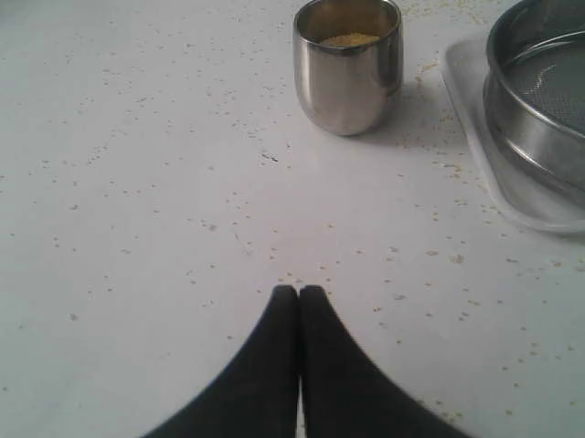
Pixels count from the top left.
<question>If the wrist camera were rolled a half turn about its viewing axis before the shot, which side of the sieve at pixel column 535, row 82 would the cup appear on, left or right?</question>
<answer>Right</answer>
<question>The sieve sits toward which compass direction, east or west, if this photo was taken with the camera level and looking south?</question>
<answer>West</answer>
